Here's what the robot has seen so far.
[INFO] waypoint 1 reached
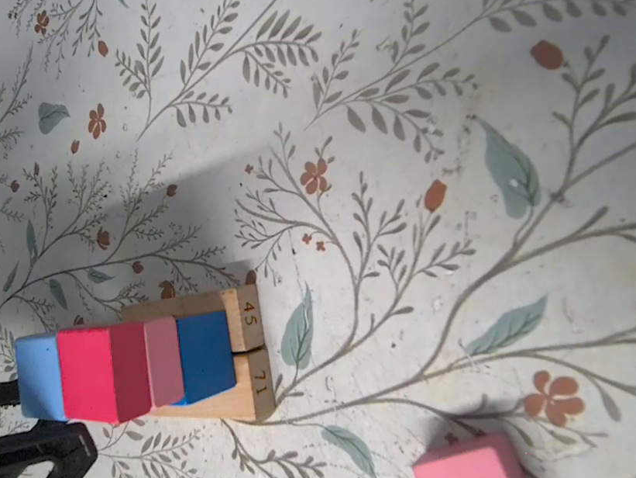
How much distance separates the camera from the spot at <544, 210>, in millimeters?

169

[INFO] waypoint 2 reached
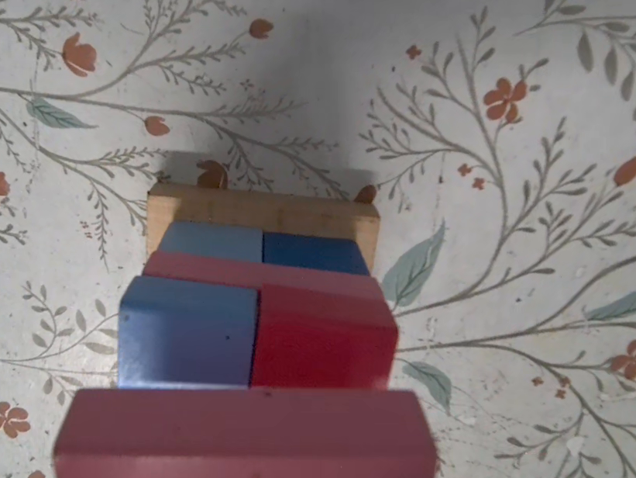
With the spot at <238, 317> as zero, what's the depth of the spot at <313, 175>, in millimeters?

67

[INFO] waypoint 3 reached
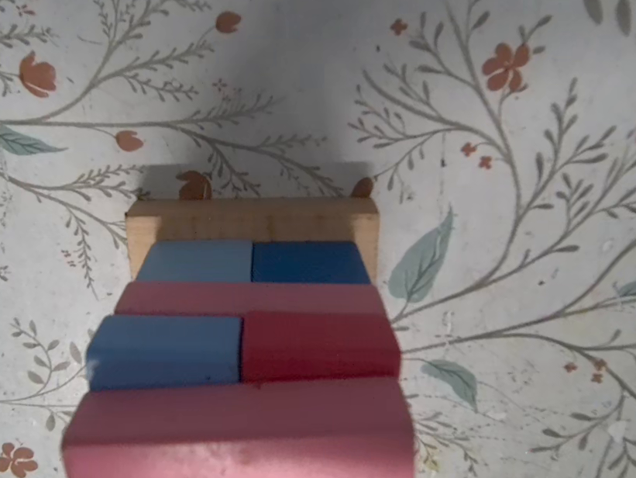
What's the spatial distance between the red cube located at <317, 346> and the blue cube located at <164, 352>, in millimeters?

29

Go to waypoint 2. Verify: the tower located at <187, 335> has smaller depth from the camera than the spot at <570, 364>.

yes

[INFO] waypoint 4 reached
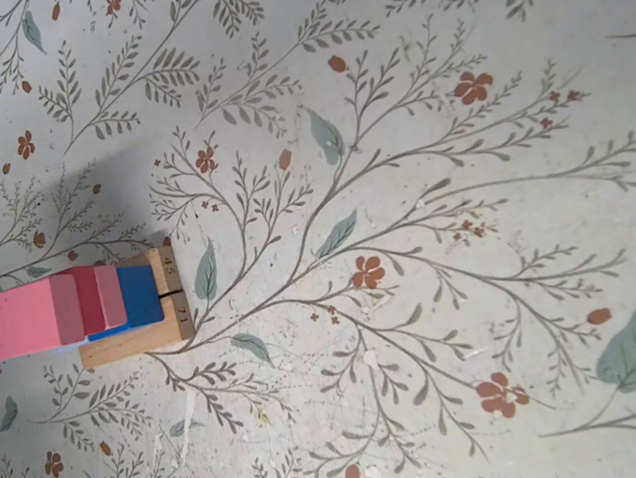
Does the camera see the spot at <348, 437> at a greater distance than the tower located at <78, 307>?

yes

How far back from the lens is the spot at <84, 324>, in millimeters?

223

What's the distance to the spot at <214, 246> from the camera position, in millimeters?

285

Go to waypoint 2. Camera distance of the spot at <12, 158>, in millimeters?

167

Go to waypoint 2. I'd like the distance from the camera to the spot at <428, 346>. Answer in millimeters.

202

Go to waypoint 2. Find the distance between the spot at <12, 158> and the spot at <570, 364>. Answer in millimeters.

214

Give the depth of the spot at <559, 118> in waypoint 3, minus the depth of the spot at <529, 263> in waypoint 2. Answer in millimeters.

-30

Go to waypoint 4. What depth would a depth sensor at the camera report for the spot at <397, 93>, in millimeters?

253

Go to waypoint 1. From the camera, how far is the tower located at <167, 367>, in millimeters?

181

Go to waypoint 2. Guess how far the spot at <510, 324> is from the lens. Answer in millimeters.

202

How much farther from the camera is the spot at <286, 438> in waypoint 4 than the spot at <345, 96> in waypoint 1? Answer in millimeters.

72

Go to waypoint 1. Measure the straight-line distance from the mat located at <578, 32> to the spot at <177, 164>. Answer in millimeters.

167

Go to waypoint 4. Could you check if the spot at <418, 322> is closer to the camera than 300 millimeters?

yes

